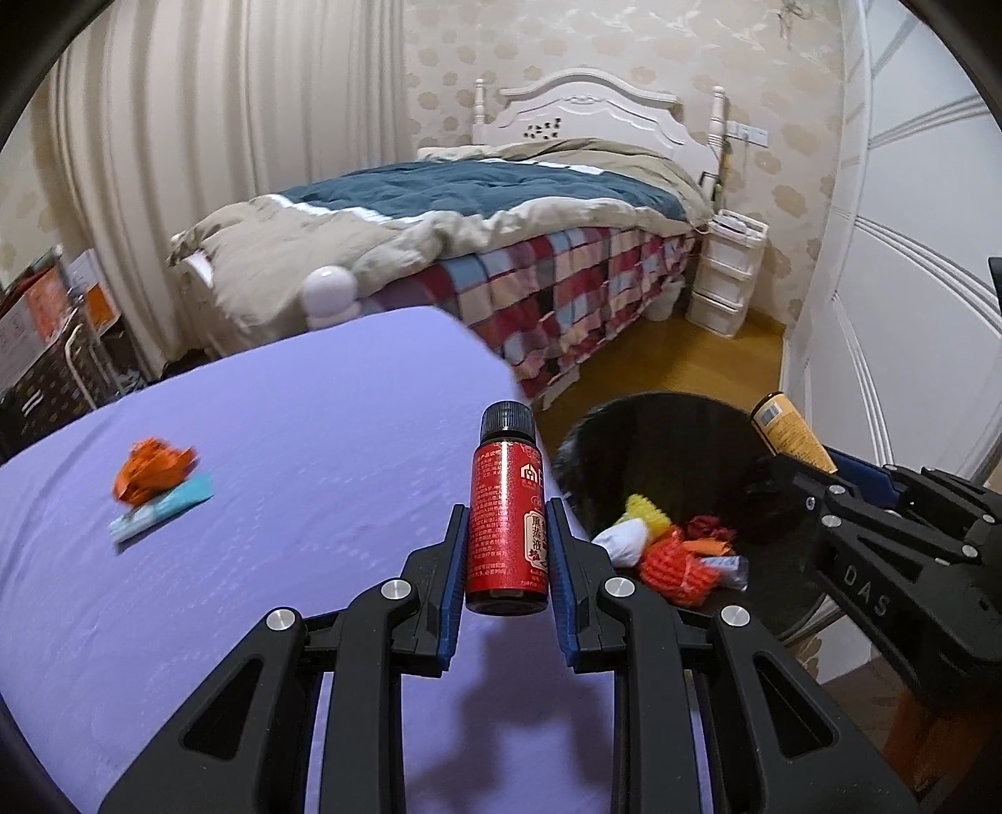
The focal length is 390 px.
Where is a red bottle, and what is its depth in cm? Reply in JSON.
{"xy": [506, 520], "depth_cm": 10.4}
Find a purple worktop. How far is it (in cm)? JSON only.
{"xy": [282, 439], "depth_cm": 22.2}
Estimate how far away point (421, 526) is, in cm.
17.7
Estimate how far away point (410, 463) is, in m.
0.207
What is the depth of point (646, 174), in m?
1.279
